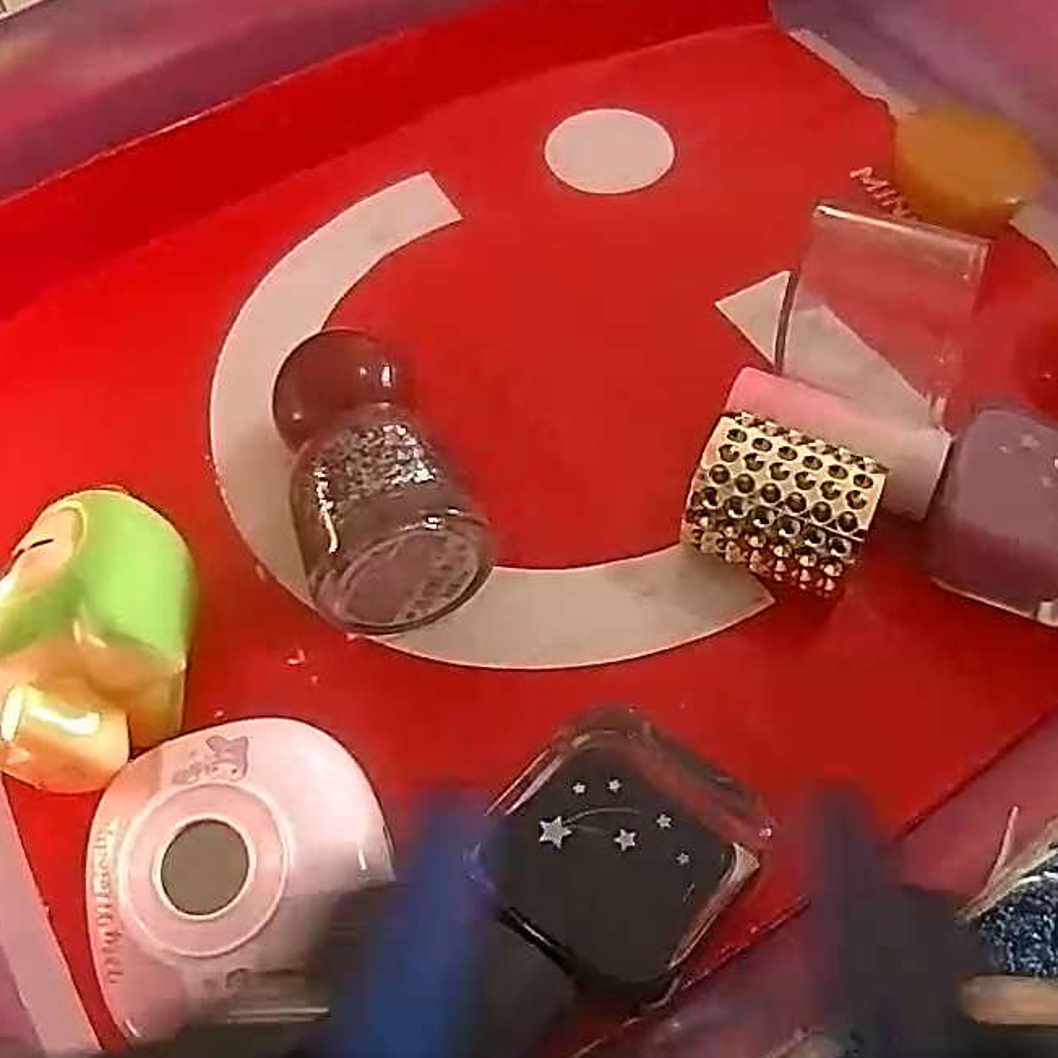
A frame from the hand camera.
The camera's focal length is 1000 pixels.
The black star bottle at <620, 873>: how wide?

about 1.3 in

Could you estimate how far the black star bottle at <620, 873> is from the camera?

about 4.9 in

